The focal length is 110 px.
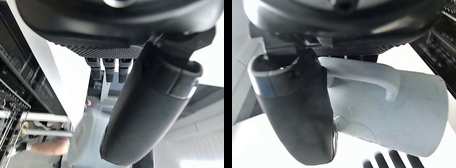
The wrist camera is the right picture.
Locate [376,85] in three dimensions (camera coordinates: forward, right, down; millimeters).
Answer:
(81, 23, 0)

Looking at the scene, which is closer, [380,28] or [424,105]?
[380,28]

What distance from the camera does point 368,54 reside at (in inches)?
2.94

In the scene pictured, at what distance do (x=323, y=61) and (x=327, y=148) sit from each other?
5.8 centimetres

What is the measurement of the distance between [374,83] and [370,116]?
25 millimetres

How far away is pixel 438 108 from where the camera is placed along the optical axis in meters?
0.07

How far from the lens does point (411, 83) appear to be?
79 mm

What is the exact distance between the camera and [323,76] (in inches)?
2.41

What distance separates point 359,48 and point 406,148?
75mm

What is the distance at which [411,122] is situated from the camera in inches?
2.83

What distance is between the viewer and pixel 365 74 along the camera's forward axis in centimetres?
6.8

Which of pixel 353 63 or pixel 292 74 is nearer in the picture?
pixel 292 74

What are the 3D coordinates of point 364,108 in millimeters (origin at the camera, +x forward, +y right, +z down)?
(78, 14, 17)

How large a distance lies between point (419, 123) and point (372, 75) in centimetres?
4.5

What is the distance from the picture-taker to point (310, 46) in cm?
5.7

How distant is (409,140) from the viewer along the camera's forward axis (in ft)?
0.24

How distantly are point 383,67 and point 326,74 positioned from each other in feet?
0.12

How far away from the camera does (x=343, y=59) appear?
0.246 feet

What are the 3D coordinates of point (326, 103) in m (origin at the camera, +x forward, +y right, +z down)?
(0.063, -0.012, 0.010)

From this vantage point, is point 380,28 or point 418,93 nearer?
point 380,28

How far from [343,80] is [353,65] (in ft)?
0.07
